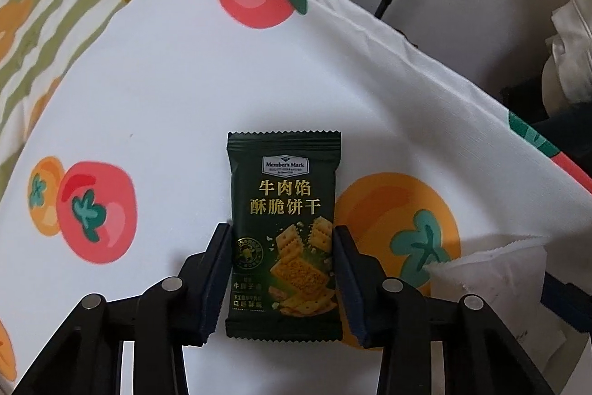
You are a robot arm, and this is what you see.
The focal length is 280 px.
How much is the width of the dark green cracker packet, in mm? Roughly is fine. Just the number. Answer: 40
